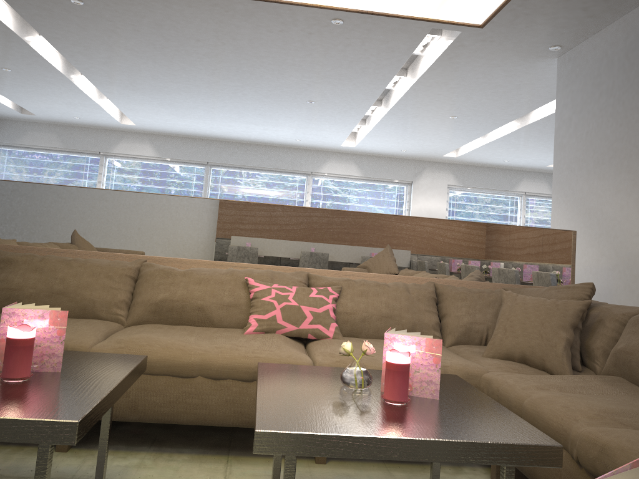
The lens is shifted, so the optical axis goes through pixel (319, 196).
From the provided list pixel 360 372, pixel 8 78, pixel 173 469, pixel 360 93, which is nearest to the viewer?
pixel 360 372

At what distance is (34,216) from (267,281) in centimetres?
125

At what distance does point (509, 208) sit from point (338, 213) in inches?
306

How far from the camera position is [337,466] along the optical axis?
2.03 m

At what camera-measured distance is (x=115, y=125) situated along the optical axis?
877 cm

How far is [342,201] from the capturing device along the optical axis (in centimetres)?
966

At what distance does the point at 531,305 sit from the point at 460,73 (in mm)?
3219

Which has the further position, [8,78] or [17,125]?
[17,125]

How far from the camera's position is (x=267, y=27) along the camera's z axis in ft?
14.3

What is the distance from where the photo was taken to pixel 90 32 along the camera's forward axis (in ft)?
15.7

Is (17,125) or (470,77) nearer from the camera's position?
(470,77)

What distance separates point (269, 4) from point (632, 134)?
2.57 meters

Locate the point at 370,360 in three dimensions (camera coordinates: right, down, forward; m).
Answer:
(0.19, 0.62, 2.10)

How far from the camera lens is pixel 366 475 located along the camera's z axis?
1.97 m

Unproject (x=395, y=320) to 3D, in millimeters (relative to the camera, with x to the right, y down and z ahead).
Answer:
(351, 575, 2552)

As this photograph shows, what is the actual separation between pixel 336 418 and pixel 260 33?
377cm

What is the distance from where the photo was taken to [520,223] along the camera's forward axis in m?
9.91

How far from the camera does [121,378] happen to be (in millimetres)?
1427

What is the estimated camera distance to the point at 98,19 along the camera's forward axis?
14.7 ft

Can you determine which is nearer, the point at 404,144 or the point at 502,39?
the point at 502,39

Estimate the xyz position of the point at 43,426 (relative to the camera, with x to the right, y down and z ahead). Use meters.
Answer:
(-0.54, 0.45, 1.08)

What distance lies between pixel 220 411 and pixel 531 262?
1.89 m

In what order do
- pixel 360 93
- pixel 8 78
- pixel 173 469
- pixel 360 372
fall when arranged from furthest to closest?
pixel 8 78 → pixel 360 93 → pixel 173 469 → pixel 360 372
